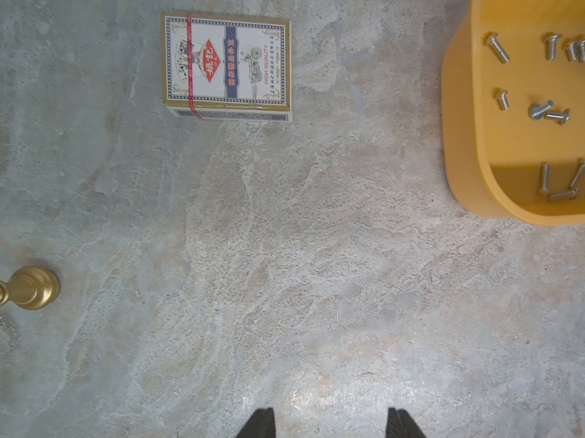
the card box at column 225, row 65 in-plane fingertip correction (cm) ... 7.4 left; 11.1 up
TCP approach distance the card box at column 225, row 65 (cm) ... 16.8
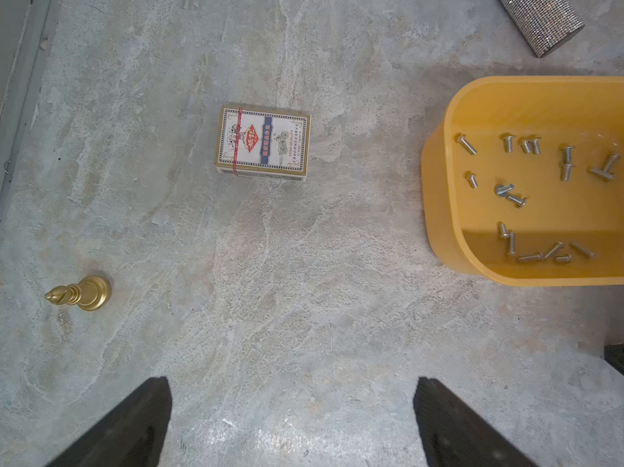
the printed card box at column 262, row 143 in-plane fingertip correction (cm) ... 3.0 left; 3.7 up
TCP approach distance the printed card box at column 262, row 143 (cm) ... 20.8
